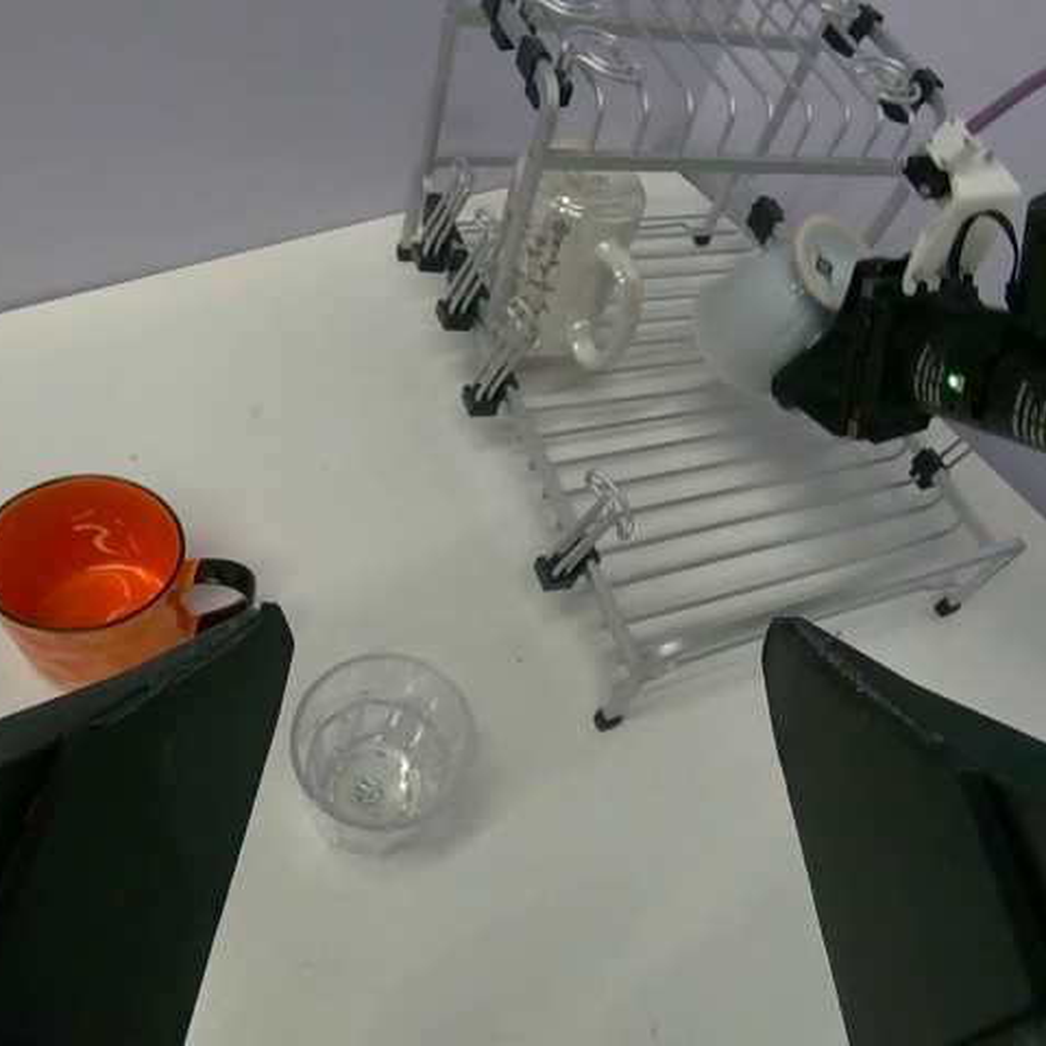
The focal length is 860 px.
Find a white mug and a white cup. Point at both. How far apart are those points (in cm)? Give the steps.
White mug: pixel (576, 266), depth ≈ 54.7 cm
White cup: pixel (770, 306), depth ≈ 52.3 cm
Difference in the image plane ≈ 12.3 cm
Depth difference = 54.7 - 52.3 = 2.4 cm
Distance = sqrt(difference in the image plane^2 + depth difference^2) = sqrt(12.3^2 + 2.4^2) = 12.5 cm
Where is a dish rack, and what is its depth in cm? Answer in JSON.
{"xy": [713, 517], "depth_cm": 63.3}
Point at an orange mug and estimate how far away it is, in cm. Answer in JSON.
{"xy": [83, 567], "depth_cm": 45.9}
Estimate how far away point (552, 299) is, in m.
0.567
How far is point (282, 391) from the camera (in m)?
0.590
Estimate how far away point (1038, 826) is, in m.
0.066
